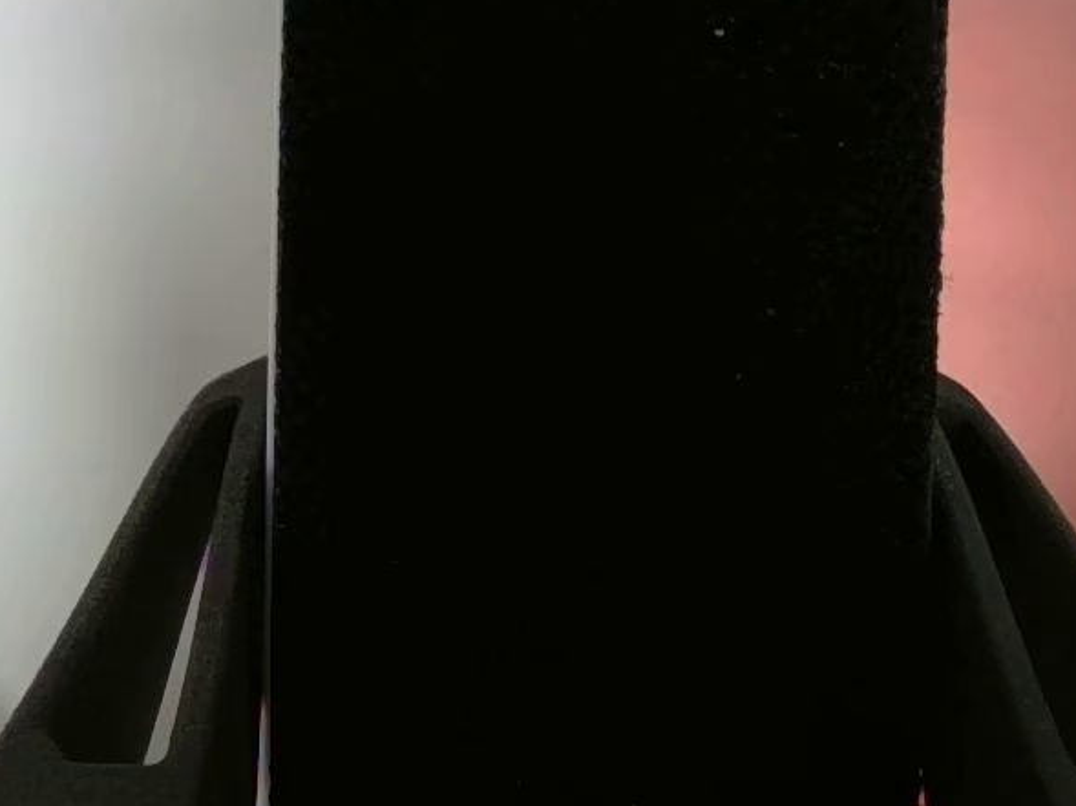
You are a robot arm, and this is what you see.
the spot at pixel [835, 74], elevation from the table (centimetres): 15
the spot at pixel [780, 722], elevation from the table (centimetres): 15
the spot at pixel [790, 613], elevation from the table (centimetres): 15
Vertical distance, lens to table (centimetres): 24
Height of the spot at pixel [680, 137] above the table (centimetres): 15
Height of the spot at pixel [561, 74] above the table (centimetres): 15
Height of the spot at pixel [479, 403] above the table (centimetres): 15
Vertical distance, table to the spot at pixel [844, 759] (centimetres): 15
